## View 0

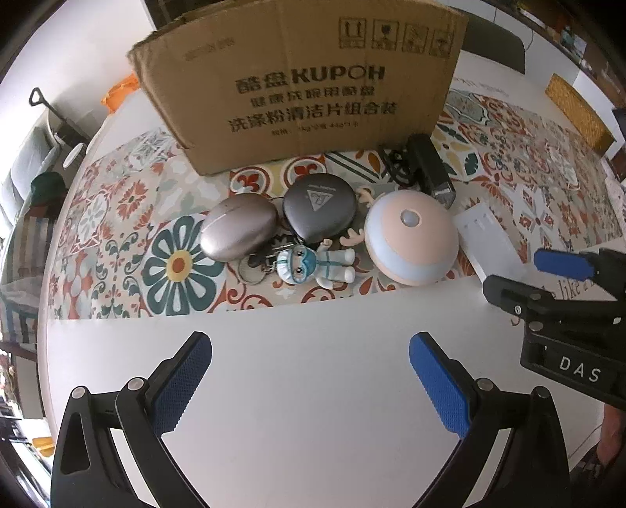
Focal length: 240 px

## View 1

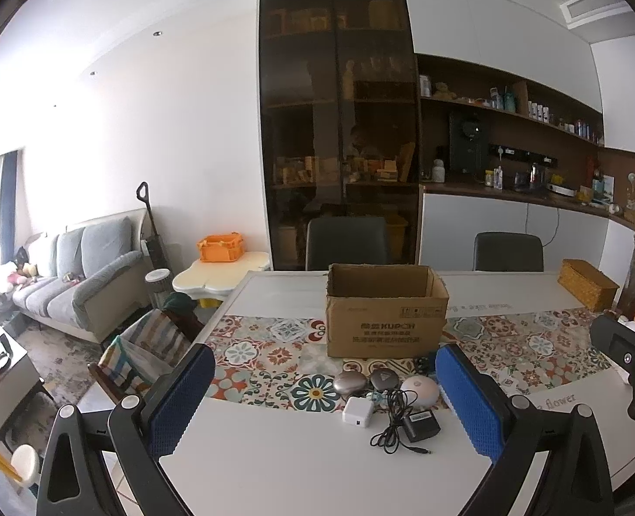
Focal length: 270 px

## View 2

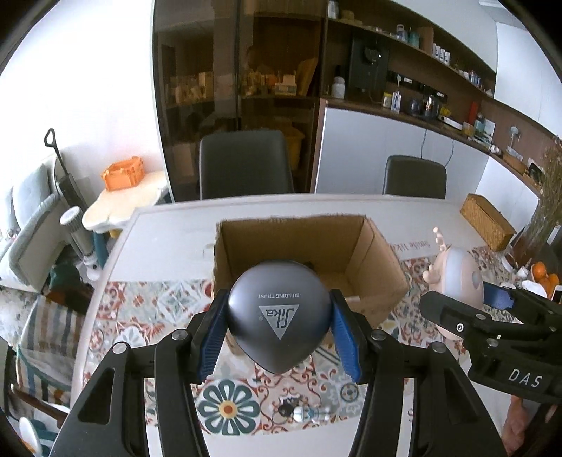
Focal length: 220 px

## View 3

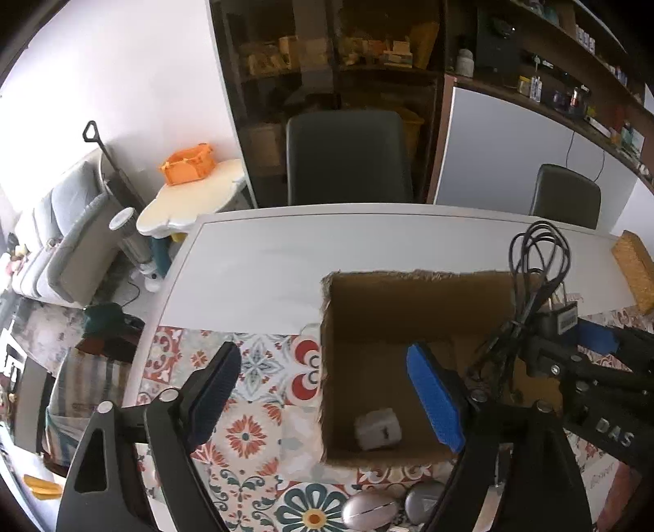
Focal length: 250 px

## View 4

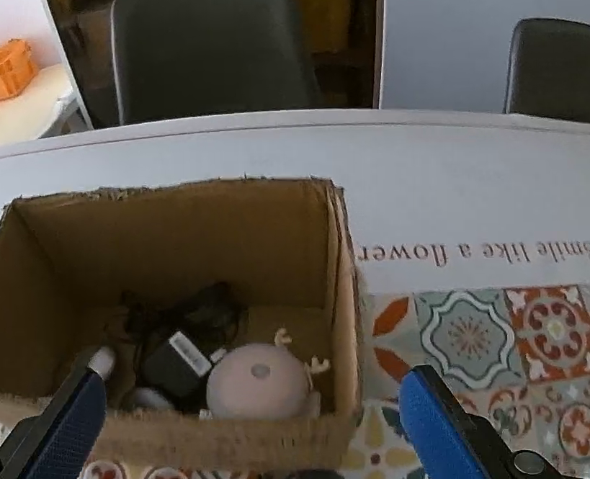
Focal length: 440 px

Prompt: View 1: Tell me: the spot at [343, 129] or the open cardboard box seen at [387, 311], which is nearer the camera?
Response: The open cardboard box seen at [387, 311] is closer to the camera.

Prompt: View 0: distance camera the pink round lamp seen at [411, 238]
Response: The depth is 0.140 m.

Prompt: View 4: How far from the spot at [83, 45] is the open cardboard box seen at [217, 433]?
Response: Looks like 1.227 m.

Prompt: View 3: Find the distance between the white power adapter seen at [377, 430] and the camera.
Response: Somewhere near 0.215 m.

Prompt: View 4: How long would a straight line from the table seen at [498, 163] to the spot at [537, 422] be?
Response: It comes to 0.325 m.

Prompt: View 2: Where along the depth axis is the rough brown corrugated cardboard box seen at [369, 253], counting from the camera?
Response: Roughly 0.329 m from the viewpoint.

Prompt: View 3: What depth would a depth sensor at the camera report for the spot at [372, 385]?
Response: The spot at [372, 385] sits about 0.278 m away.

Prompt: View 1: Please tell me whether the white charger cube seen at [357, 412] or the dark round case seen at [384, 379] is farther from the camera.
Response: My answer is the dark round case.

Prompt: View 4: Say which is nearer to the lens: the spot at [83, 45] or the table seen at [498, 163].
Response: The nearer one is the table seen at [498, 163].

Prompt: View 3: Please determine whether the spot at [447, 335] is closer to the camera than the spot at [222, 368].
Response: No

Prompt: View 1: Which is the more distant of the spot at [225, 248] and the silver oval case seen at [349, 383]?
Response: The spot at [225, 248] is the farther one.

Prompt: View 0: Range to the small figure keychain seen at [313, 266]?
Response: About 0.149 m from the camera.

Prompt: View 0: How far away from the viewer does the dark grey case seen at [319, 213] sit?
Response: It's roughly 0.159 m from the lens.

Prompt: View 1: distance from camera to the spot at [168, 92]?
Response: Somewhere near 1.583 m.

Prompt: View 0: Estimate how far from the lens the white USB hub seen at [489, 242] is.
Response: Looks like 0.152 m.

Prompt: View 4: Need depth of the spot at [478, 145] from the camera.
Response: Estimated at 0.538 m.

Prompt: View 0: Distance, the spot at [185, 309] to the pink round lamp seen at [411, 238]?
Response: I get 0.174 m.

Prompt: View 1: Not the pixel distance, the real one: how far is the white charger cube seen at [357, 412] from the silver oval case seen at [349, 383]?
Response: That's roughly 0.070 m.

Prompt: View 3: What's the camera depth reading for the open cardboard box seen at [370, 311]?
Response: Somewhere near 0.240 m.

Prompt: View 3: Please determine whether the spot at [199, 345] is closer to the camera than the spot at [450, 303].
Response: No

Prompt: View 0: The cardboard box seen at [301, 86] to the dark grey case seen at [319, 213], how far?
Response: I get 0.094 m.

